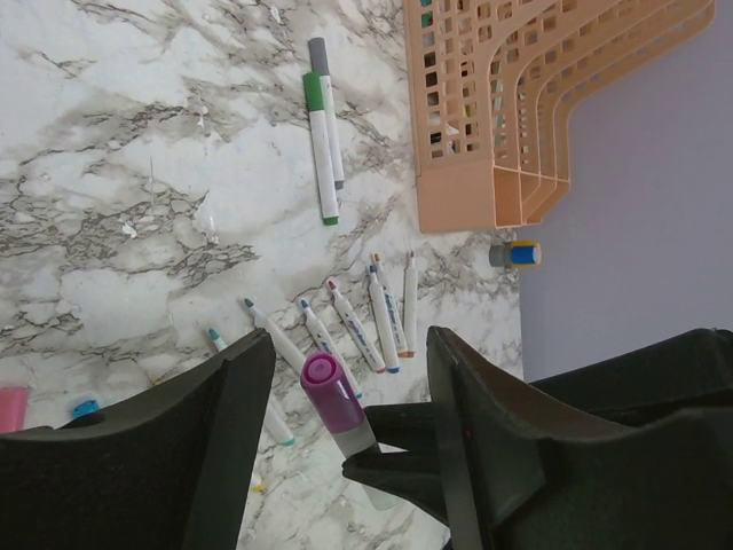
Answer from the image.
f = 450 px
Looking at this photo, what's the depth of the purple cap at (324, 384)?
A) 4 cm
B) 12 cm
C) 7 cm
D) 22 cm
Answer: B
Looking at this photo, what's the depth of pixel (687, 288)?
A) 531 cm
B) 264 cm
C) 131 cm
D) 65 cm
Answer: D
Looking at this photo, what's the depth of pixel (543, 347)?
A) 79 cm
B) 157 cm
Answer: A
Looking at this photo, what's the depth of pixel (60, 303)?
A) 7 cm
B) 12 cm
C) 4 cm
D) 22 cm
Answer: D
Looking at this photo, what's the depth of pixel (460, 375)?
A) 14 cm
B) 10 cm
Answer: B
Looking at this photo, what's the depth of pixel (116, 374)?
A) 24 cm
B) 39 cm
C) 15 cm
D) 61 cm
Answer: A
